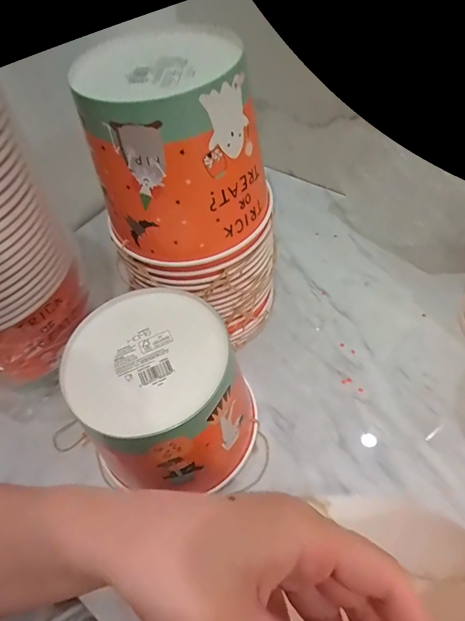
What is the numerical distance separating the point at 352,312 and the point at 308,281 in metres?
0.069

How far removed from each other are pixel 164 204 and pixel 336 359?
26.6 cm

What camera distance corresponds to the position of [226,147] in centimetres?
28.7

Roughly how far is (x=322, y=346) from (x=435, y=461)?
160 millimetres

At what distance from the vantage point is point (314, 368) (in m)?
0.442

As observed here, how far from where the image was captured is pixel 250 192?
33.2 cm

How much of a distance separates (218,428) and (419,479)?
20.7cm

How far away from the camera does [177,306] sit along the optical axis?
327 mm

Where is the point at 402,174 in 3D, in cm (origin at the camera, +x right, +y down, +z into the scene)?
(20.7, -16.6, 47.7)

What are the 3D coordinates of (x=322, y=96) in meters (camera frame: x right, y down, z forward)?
(0.120, -0.286, 0.524)

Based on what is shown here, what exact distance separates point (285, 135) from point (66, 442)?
1.673 ft

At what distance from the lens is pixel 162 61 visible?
30.7 cm

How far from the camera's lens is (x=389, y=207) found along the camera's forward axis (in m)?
0.507

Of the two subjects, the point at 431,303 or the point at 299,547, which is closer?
the point at 299,547

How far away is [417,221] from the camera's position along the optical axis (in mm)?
480

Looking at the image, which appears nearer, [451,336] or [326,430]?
[326,430]

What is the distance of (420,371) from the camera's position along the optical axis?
1.430ft

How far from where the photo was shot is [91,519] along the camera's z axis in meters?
0.176

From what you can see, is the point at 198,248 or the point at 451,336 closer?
the point at 198,248

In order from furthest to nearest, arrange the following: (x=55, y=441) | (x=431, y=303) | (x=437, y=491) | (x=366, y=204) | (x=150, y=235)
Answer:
(x=366, y=204), (x=431, y=303), (x=55, y=441), (x=437, y=491), (x=150, y=235)

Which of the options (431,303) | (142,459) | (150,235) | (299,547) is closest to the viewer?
(299,547)

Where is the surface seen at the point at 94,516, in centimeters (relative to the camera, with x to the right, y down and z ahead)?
(-6.3, 9.3, 17.8)

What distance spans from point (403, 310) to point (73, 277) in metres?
0.380
